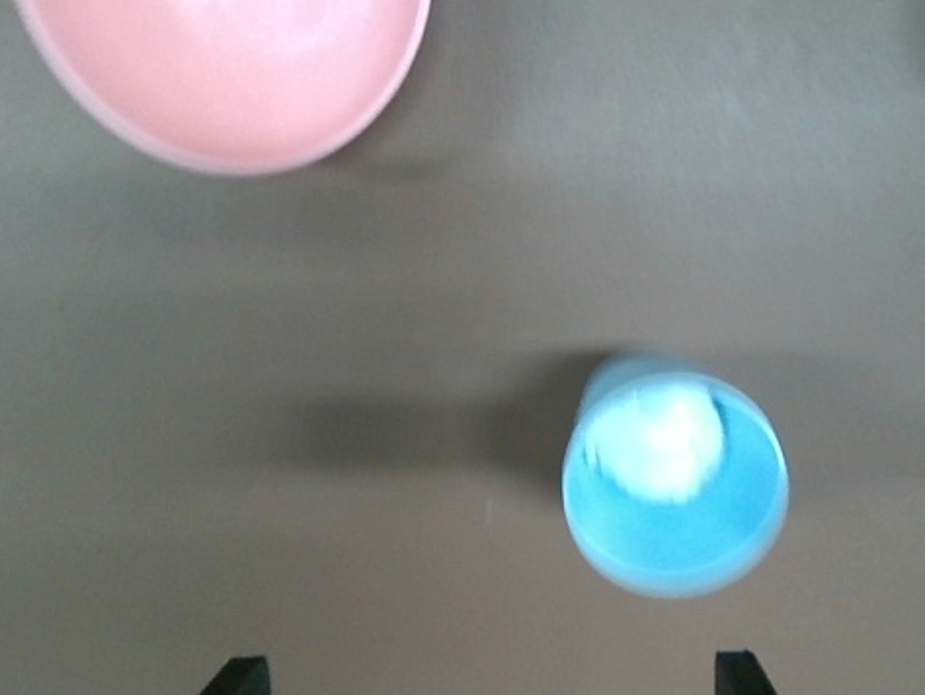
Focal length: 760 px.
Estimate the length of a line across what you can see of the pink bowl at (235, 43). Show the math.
Real span ≈ 12.5 cm
Edges: (38, 44), (416, 44)
Span in the image = 416 − 38 = 378 px
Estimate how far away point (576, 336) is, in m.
0.328
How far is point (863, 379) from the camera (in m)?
0.332
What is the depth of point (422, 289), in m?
0.322
